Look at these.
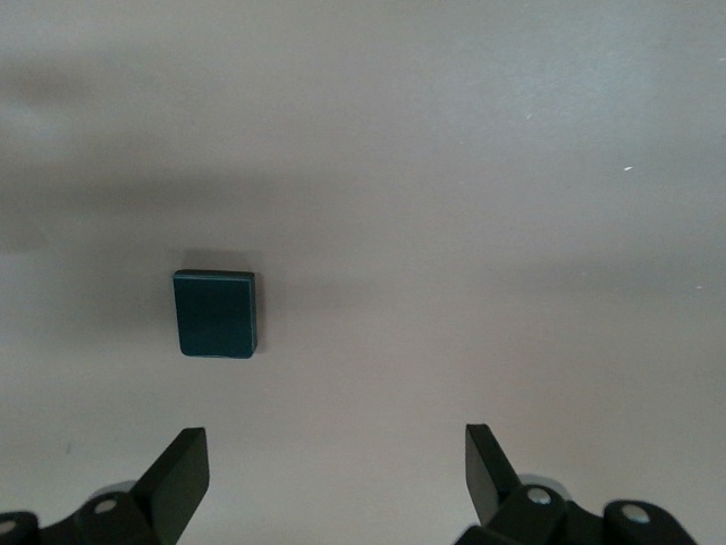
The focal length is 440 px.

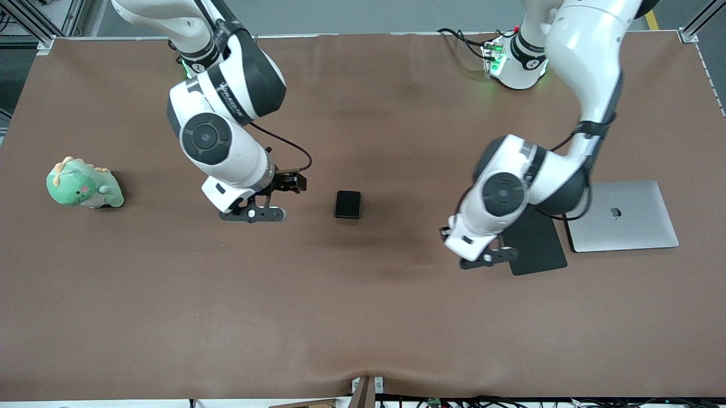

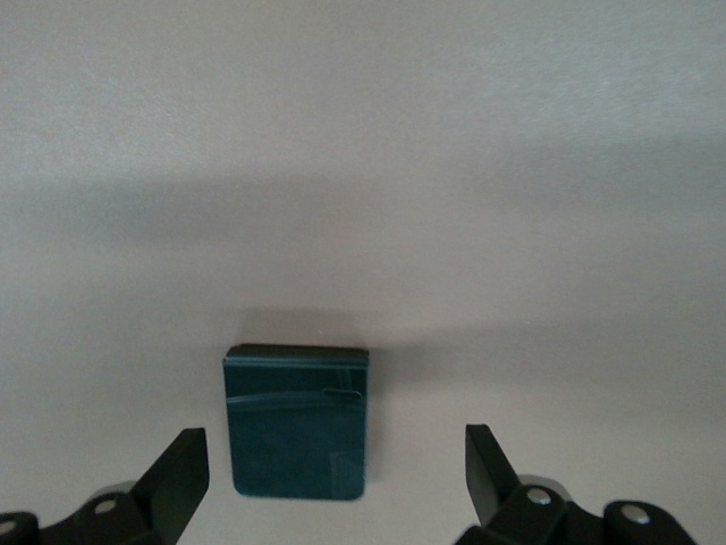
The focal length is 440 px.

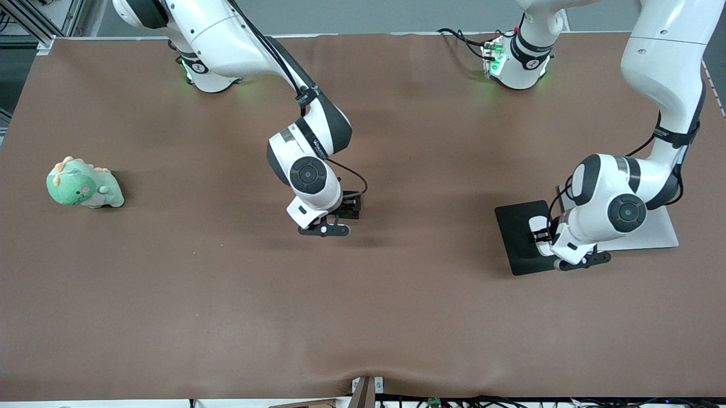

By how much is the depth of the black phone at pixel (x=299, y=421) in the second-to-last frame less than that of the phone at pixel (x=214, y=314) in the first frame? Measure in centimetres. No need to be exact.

19 cm

